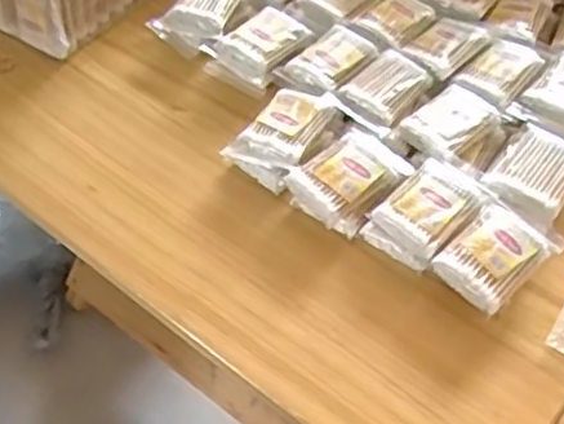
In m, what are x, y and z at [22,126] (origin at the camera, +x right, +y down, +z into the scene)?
(-0.231, -0.076, 0.669)

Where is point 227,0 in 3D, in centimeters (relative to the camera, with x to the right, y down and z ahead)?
(-5.3, -20.7, 73.4)

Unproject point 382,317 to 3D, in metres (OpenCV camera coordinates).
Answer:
(0.074, 0.078, 0.551)

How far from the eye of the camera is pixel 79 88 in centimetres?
70.5

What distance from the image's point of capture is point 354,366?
0.524 metres

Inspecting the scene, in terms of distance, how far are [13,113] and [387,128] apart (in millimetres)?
336

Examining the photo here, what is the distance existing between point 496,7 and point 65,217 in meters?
0.452

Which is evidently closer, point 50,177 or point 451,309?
point 451,309

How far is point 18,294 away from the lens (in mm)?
1110

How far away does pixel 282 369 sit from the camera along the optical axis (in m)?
0.524

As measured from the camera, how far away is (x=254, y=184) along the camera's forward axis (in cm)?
62.9

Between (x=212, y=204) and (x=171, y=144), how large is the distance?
7.8 cm

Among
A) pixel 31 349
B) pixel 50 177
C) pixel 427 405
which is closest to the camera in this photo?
pixel 427 405

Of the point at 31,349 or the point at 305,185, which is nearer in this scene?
the point at 305,185

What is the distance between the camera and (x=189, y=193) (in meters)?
0.622

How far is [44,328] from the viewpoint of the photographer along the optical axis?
109.8 cm

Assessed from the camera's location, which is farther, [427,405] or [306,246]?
[306,246]

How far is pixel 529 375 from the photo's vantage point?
521mm

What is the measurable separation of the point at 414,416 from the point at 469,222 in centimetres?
15.4

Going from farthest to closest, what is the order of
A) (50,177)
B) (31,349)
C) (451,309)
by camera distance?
(31,349) > (50,177) > (451,309)

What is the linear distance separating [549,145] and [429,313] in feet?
0.579

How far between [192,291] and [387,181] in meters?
0.177

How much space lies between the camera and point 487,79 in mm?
663
